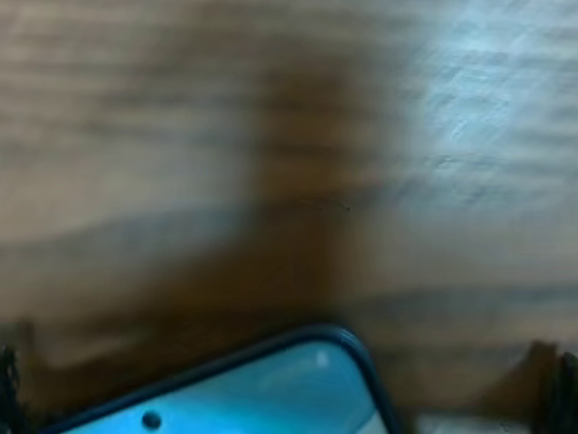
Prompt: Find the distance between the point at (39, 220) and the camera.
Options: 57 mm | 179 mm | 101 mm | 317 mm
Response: 101 mm

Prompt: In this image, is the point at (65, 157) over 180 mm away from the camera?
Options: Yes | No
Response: No

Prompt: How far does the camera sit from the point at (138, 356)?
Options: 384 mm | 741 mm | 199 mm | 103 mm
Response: 103 mm

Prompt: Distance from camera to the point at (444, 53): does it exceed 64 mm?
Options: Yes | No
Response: Yes

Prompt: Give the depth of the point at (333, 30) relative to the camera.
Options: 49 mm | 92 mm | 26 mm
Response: 92 mm

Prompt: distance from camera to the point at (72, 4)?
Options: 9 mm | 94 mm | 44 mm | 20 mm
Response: 94 mm

